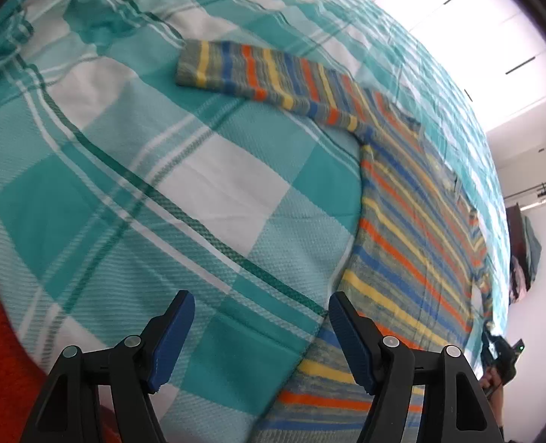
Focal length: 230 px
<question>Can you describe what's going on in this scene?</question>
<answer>A striped long-sleeved garment lies on a teal plaid cover, with one sleeve stretched out to the side. Dark gripper fingers reach in from the bottom edge, and another black gripper is partly visible at the right, close to the garment.</answer>
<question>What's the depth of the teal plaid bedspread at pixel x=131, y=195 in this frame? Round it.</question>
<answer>roughly 13 cm</answer>
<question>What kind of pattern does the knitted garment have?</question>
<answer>Multicolored stripes</answer>
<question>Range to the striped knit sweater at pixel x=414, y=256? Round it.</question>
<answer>roughly 25 cm</answer>
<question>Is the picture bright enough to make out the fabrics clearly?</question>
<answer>Yes, it's well lit</answer>
